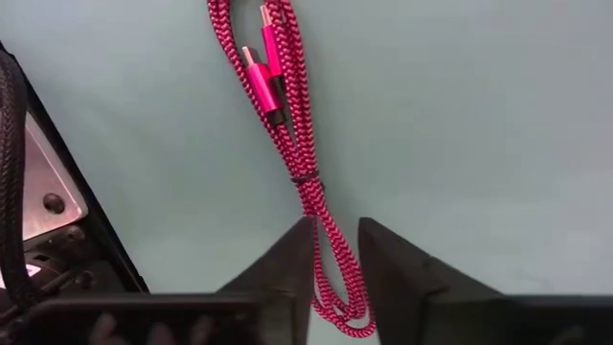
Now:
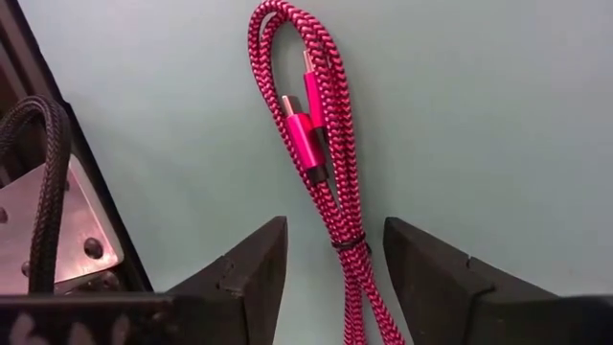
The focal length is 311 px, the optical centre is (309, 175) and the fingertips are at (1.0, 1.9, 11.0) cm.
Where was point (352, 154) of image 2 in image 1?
[307, 99]
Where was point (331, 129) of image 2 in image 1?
[288, 76]
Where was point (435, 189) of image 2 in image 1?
[378, 132]
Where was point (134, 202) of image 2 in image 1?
[96, 158]
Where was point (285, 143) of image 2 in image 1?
[246, 91]
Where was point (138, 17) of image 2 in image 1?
out of view
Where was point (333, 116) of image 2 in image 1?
[290, 64]
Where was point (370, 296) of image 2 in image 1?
[324, 221]
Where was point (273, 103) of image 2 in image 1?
[233, 54]
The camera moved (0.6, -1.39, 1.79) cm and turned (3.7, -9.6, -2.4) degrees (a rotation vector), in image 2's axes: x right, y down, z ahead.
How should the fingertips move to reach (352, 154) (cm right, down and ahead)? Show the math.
Same point in image 1: (307, 99)
Lens distortion: small
Corrected for the turn = (307, 99) rotated by (-3.7, 9.6, 2.4) degrees = (362, 120)
Disparity in y = 120 - 154 = -34 px
Pixels from centre = 120 - 175 = -55 px
Depth = (focal length * move down - pixels from centre * move ahead) / disparity = (311 * (-1.39) - (-55) * 1.79) / (-34) = (-432.29 - (-98.45)) / (-34) = -333.84 / (-34) = 9.8 cm
Right of the camera = (x - centre x) * depth / focal length = (352 - 309) * 9.8 / 311 = 1.4 cm
Down from the camera = (y - centre y) * depth / focal length = (154 - 175) * 9.8 / 311 = -0.7 cm
Offset = (right, down, depth) - fingertips = (1.4, -0.7, 9.8) - (1.0, 1.9, 11.0) = (0.4, -2.6, -1.2) cm
Would the fingertips close on that exact spot? no
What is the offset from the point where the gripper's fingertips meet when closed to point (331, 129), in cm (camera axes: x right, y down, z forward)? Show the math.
Same point in image 1: (288, 76)
Lens distortion: small
Corrected for the turn = (288, 76) rotated by (-3.7, 9.6, 2.4) degrees = (344, 98)
Disparity in y = 98 - 129 = -31 px
Pixels from centre = 98 - 175 = -77 px
Depth = (focal length * move down - pixels from centre * move ahead) / disparity = (311 * (-1.39) - (-77) * 1.79) / (-31) = (-432.29 - (-137.83)) / (-31) = -294.46 / (-31) = 9.5 cm
Right of the camera = (x - centre x) * depth / focal length = (331 - 309) * 9.5 / 311 = 0.7 cm
Down from the camera = (y - centre y) * depth / focal length = (129 - 175) * 9.5 / 311 = -1.4 cm
Offset = (right, down, depth) - fingertips = (0.7, -1.4, 9.5) - (1.0, 1.9, 11.0) = (-0.3, -3.3, -1.5) cm
Would the fingertips close on that exact spot? no
